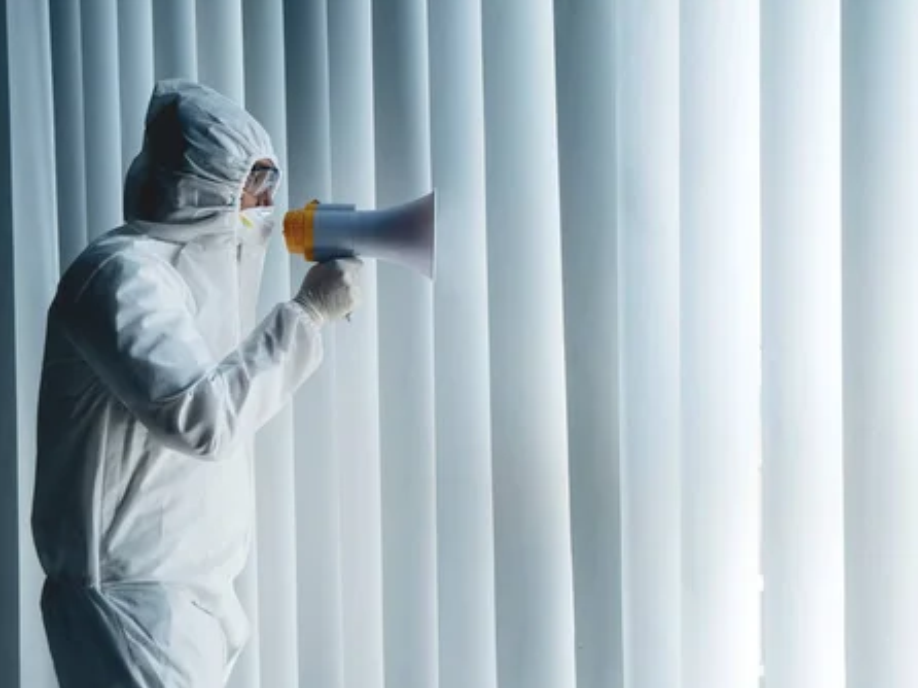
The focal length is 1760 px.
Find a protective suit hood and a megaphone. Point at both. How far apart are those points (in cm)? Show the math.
Protective suit hood: pixel (192, 159), depth ≈ 292.2 cm
Megaphone: pixel (367, 233), depth ≈ 292.7 cm
Gap in the image plane ≈ 31.6 cm
Depth gap = 292.7 - 292.2 = 0.5 cm
Distance = sqrt(gap in the image plane^2 + depth gap^2) = sqrt(31.6^2 + 0.5^2) = 31.6 cm
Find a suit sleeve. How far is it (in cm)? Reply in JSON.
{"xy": [182, 361], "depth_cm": 280.6}
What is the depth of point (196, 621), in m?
2.967
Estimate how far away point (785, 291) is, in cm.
268.2
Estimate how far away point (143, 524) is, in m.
2.941
